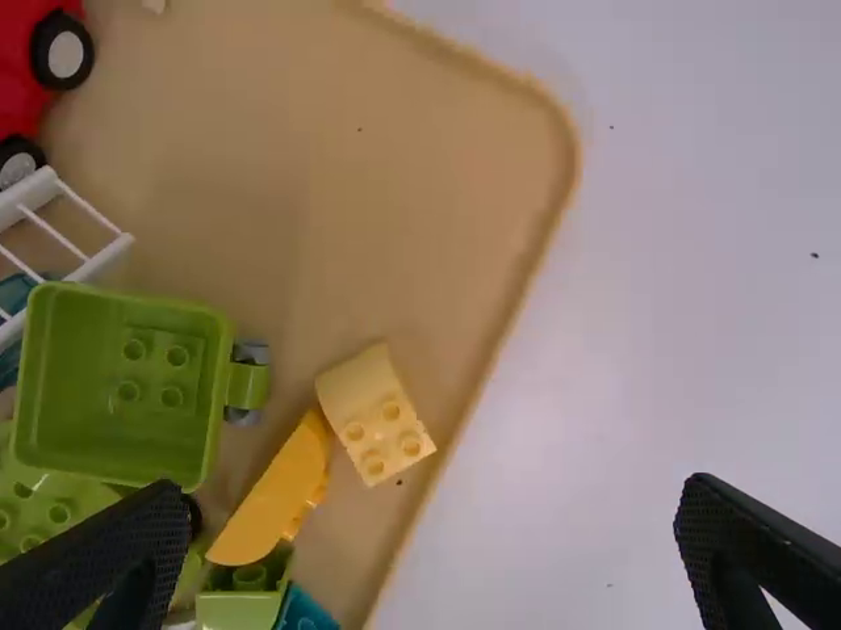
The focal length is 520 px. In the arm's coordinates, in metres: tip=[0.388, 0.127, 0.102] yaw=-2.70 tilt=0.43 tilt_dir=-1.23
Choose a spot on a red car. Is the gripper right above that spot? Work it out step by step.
Red car: at (26, 67)
Going straight down, the gripper lands at: (420, 390)
Offset right in the image: about -0.141 m
Offset up in the image: about 0.124 m
Image right, in the arm's axes = (cos(yaw), sin(yaw)) = (cos(-2.70), sin(-2.70)) = (-0.904, -0.427)
Image up, in the arm's axes = (-sin(yaw), cos(yaw)) = (0.427, -0.904)
Move = offset right * image right + offset up * image up = -0.141 * (-0.904, -0.427) + 0.124 * (0.427, -0.904) = (0.180, -0.052) m
New position = tip + move = (0.388, 0.127) + (0.180, -0.052) = (0.568, 0.075) m
Distance to move = sqrt(0.180^2 + (-0.052)^2) = 0.187 m
Lined up (within 0.02 m)? 0.187 >= 0.02, so no
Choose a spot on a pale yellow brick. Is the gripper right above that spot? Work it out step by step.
Pale yellow brick: at (375, 414)
Going straight down, the gripper lands at: (420, 390)
Offset right in the image: about -0.019 m
Offset up in the image: about -0.005 m
Image right, in the arm's axes = (cos(yaw), sin(yaw)) = (cos(-2.70), sin(-2.70)) = (-0.904, -0.427)
Image up, in the arm's axes = (-sin(yaw), cos(yaw)) = (0.427, -0.904)
Move = offset right * image right + offset up * image up = -0.019 * (-0.904, -0.427) + (-0.005) * (0.427, -0.904) = (0.015, 0.013) m
New position = tip + move = (0.388, 0.127) + (0.015, 0.013) = (0.403, 0.140) m
Distance to move = sqrt(0.015^2 + 0.013^2) = 0.01985 m
Lined up (within 0.02 m)? 0.01985 < 0.02, so yes
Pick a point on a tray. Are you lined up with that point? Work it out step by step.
Tray: at (317, 172)
Going straight down, the gripper lands at: (420, 390)
Offset right in the image: about -0.042 m
Offset up in the image: about 0.093 m
Image right, in the arm's axes = (cos(yaw), sin(yaw)) = (cos(-2.70), sin(-2.70)) = (-0.904, -0.427)
Image up, in the arm's axes = (-sin(yaw), cos(yaw)) = (0.427, -0.904)
Move = offset right * image right + offset up * image up = -0.042 * (-0.904, -0.427) + 0.093 * (0.427, -0.904) = (0.078, -0.066) m
New position = tip + move = (0.388, 0.127) + (0.078, -0.066) = (0.466, 0.061) m
Distance to move = sqrt(0.078^2 + (-0.066)^2) = 0.102 m
Lined up (within 0.02 m)? 0.102 >= 0.02, so no
